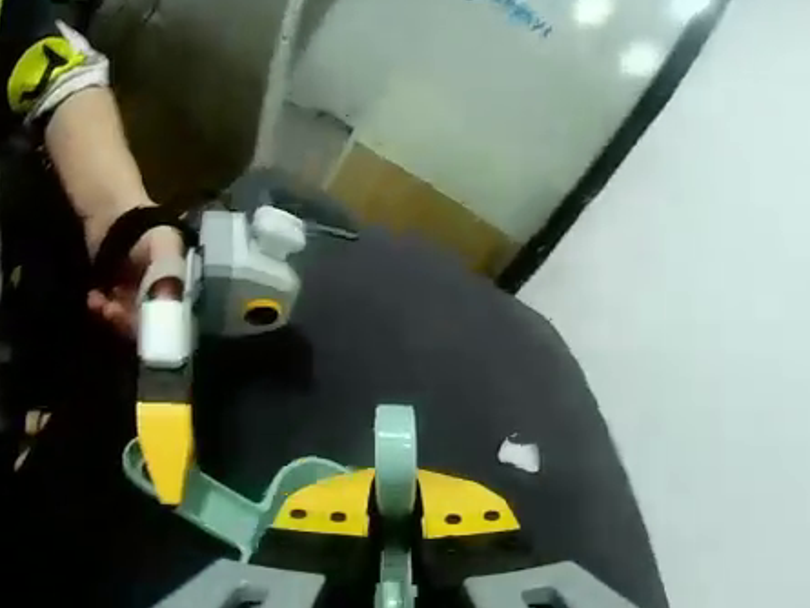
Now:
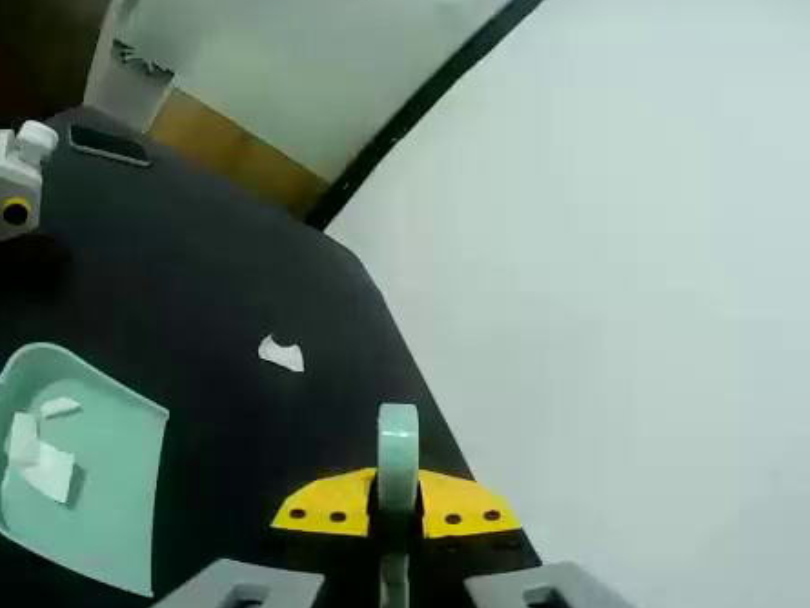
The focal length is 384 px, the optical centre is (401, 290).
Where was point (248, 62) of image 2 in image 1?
[433, 118]
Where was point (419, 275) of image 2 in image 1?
[625, 351]
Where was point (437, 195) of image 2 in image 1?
[640, 265]
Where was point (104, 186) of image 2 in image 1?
[317, 269]
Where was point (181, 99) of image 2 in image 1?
[362, 155]
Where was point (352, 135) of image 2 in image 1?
[543, 193]
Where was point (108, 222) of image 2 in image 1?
[333, 316]
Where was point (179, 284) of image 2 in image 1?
[419, 386]
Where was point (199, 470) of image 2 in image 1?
hidden
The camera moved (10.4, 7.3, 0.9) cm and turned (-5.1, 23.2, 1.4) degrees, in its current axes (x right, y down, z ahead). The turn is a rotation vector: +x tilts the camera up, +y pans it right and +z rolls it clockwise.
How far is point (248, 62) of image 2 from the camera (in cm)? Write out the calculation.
In image 1: (433, 118)
Lens distortion: too large to triangulate
Depth by eye ≈ 74.8 cm
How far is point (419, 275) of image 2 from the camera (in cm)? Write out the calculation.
In image 1: (625, 351)
Lens distortion: too large to triangulate
Depth by eye ≈ 72.9 cm
